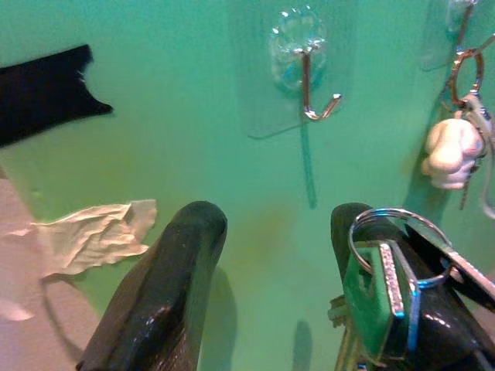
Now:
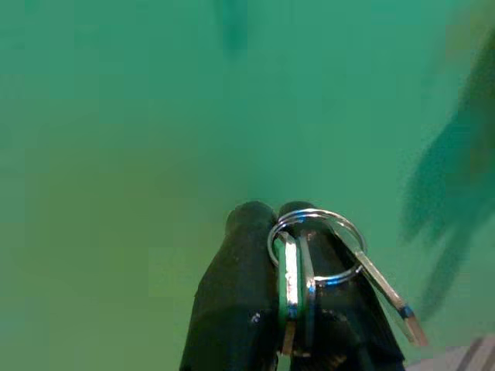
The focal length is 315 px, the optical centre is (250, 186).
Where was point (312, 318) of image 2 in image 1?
on the gripper
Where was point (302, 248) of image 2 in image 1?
on the gripper
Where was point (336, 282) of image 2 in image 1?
on the gripper
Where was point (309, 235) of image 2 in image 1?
on the gripper
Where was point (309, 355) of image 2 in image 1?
on the gripper
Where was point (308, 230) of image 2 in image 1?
on the gripper
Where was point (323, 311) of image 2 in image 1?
on the gripper
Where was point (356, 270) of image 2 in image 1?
on the gripper
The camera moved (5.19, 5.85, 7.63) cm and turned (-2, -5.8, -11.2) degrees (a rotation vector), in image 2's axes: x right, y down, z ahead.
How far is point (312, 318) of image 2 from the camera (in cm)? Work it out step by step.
Same point in image 1: it moves with the camera, so can't triangulate
Depth ≈ 6.1 cm
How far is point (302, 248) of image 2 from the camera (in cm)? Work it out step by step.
Same point in image 1: it moves with the camera, so can't triangulate
Depth ≈ 7.1 cm
